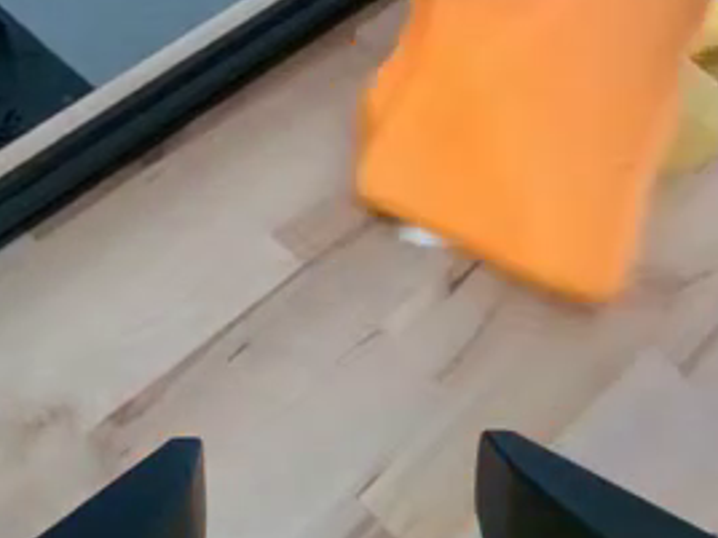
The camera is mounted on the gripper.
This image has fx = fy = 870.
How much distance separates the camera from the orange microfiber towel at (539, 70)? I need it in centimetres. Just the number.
40.4
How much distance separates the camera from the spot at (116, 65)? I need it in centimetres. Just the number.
147.0
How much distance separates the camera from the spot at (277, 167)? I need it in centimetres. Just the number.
42.3
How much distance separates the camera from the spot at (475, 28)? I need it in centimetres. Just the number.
41.7
